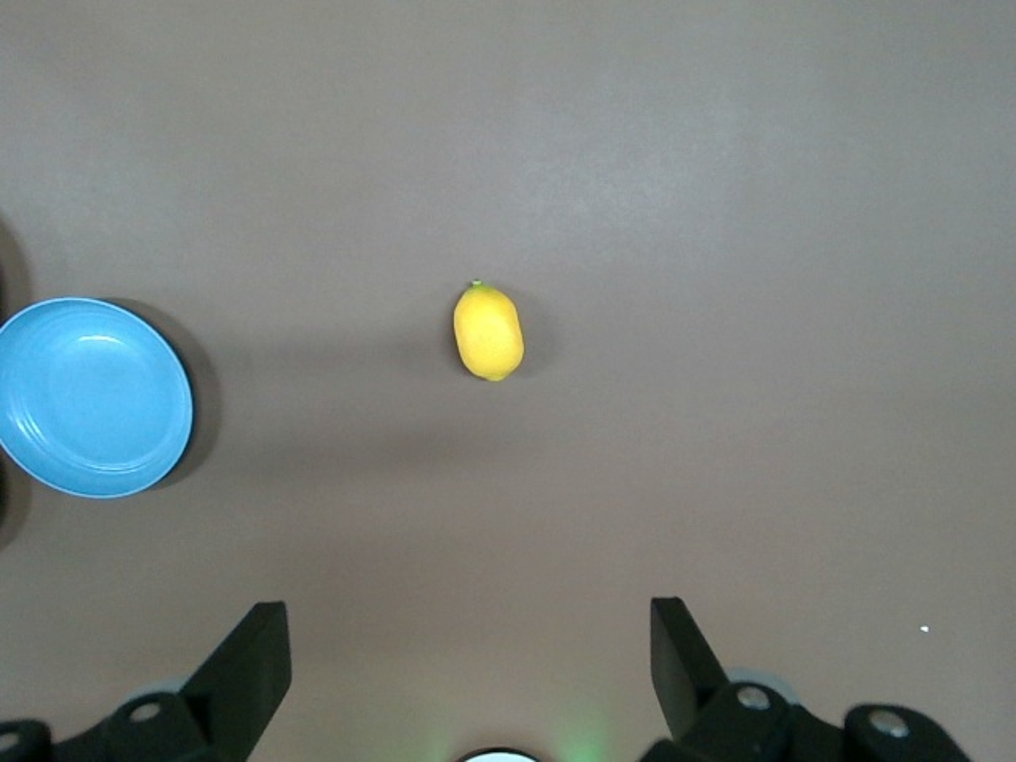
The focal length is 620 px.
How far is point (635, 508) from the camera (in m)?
0.638
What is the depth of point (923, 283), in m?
0.589
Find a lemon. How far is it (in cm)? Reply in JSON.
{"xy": [489, 332], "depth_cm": 54.3}
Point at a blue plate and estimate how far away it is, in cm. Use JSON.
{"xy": [94, 399], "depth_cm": 60.1}
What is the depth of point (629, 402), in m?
0.614
